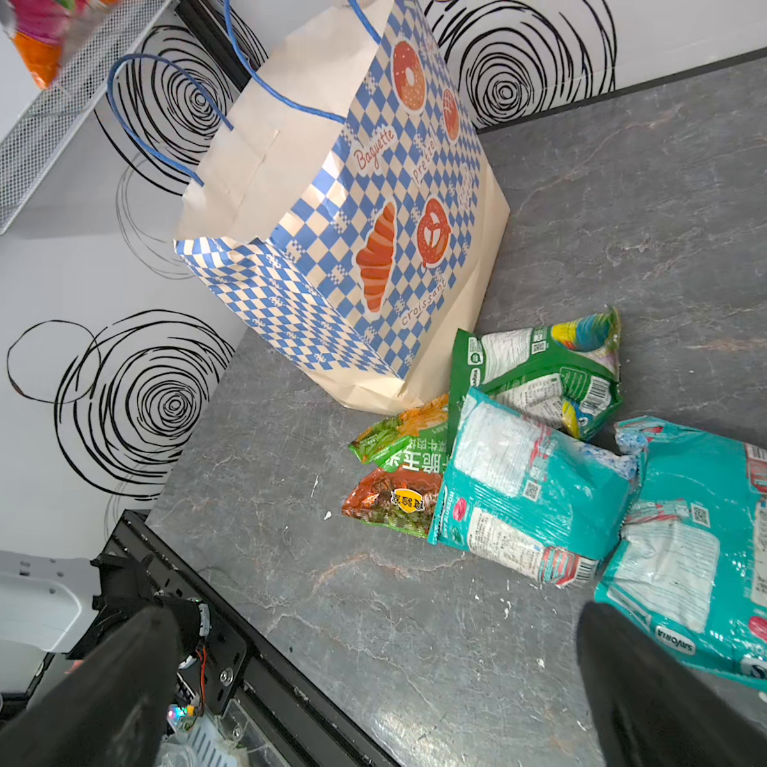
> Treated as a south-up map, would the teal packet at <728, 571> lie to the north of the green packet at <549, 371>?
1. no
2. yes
2. yes
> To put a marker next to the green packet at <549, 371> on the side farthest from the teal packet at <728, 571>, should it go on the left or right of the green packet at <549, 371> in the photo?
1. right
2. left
2. left
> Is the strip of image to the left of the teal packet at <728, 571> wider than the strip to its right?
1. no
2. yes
2. yes
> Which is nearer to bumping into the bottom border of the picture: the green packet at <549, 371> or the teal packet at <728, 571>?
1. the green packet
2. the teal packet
2. the teal packet
